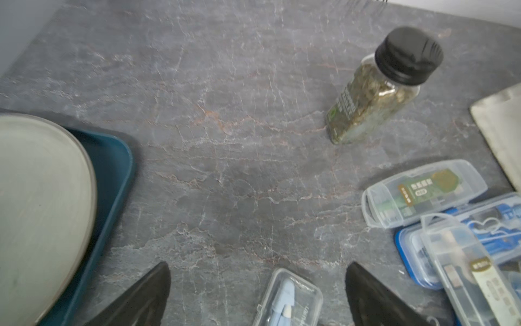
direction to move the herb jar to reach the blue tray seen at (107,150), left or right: left
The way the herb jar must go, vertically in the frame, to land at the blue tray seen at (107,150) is down.
